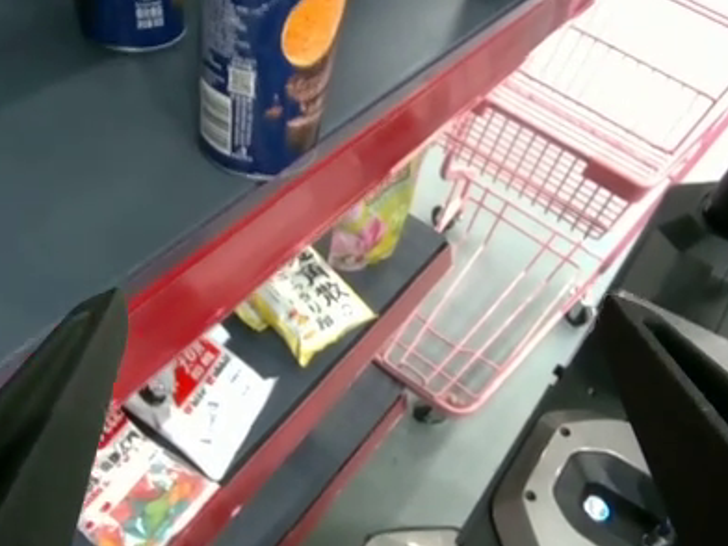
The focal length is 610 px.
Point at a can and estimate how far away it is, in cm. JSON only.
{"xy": [270, 34], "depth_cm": 26.7}
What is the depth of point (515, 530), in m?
0.377
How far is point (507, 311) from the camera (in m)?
1.510
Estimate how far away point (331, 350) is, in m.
0.777
